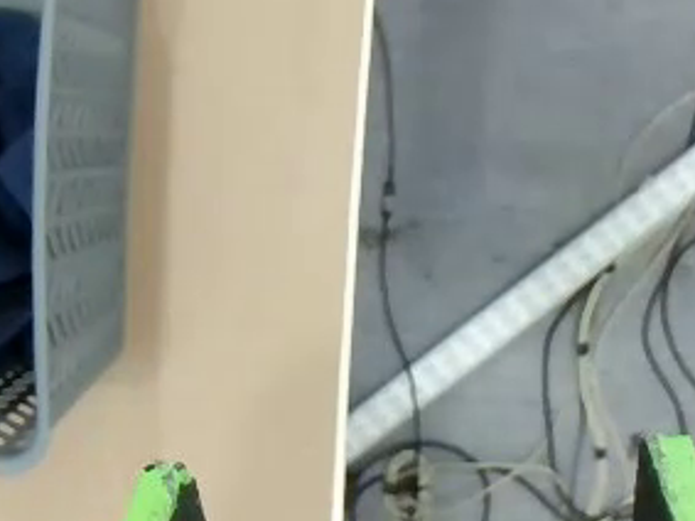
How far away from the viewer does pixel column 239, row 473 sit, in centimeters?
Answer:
46.7
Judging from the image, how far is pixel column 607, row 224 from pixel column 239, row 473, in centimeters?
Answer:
97.0
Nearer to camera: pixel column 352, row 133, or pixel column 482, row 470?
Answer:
pixel column 352, row 133
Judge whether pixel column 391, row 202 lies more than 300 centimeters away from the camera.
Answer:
no
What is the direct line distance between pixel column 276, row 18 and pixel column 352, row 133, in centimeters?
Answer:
7.0
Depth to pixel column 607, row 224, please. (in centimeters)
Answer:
131.2
